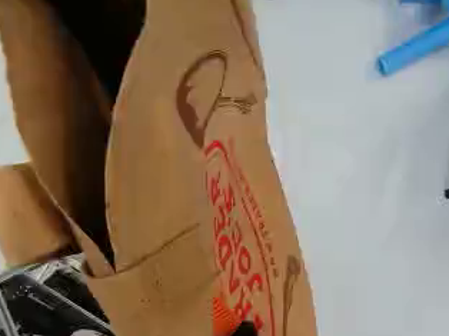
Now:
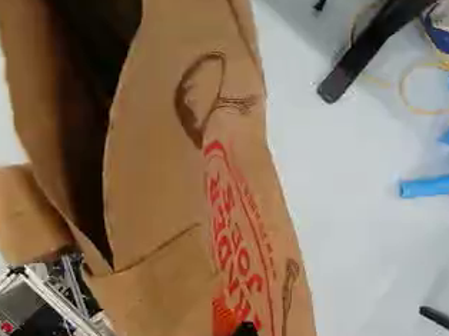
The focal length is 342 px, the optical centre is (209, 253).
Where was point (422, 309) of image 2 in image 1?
[447, 192]
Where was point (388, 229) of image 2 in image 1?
[381, 115]
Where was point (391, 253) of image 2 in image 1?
[393, 141]
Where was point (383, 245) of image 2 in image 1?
[382, 134]
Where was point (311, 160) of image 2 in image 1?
[272, 67]
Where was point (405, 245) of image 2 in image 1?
[405, 127]
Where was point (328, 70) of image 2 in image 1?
out of view
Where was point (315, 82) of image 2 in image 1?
out of view
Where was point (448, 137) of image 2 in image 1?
out of view
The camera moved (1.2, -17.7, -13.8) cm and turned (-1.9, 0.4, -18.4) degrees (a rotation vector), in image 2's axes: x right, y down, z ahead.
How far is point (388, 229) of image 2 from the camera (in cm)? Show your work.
Match in image 1: (381, 115)
Lens distortion: small
Without the rotation = (381, 115) rotated by (1.9, -0.4, 18.4) degrees = (417, 164)
Disparity in y = 164 − 229 = -65 px
Pixels from centre = 164 − 253 = -89 px
Depth = (focal length × move down − pixels from centre × move ahead) ÷ disparity = (342 × (-17.7) − (-89) × (-13.8)) ÷ (-65) = (-6053.4 − 1228.2) ÷ (-65) = -7281.6 ÷ (-65) = 112.0 cm
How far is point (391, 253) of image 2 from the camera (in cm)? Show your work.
Match in image 1: (393, 141)
Lens distortion: small
Without the rotation = (393, 141) rotated by (1.9, -0.4, 18.4) degrees = (419, 193)
Disparity in y = 193 − 253 = -60 px
Pixels from centre = 193 − 253 = -60 px
Depth = (focal length × move down − pixels from centre × move ahead) ÷ disparity = (342 × (-17.7) − (-60) × (-13.8)) ÷ (-60) = (-6053.4 − 828) ÷ (-60) = -6881.4 ÷ (-60) = 114.7 cm
